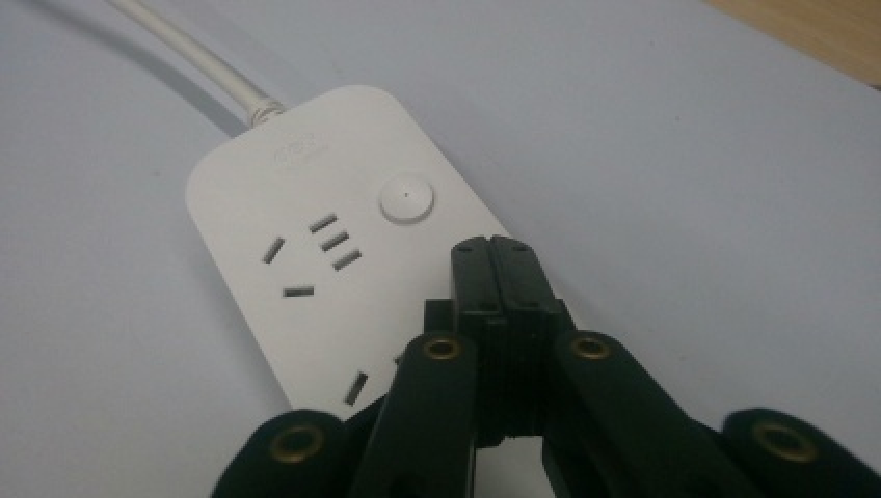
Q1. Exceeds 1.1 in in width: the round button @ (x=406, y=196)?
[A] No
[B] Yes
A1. A

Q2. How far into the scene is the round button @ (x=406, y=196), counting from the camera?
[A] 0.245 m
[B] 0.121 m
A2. B

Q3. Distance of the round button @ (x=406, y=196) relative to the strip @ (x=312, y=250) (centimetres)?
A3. 2.8 cm.

